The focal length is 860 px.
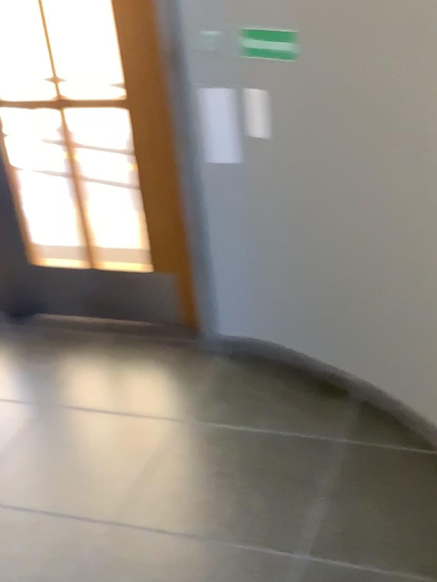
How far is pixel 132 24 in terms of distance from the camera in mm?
3878

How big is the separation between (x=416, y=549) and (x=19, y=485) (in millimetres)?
1598

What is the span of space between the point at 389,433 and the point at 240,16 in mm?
1807

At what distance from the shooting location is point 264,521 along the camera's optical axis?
3175 mm

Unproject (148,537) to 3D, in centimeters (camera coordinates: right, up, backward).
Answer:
(-26, -91, -316)

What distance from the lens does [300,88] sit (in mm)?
3450

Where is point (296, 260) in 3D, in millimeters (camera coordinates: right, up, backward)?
(348, 133, -3851)

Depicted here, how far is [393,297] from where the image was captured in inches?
135

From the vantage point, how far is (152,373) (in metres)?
4.18

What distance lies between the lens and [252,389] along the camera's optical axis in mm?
3979

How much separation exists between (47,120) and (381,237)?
1848 mm

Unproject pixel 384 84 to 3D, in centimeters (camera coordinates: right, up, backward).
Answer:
(59, 73, -308)

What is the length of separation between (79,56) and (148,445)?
6.01ft

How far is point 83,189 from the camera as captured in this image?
173 inches

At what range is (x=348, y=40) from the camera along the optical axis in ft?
10.3

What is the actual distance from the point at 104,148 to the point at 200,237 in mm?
664

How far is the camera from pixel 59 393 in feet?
13.4
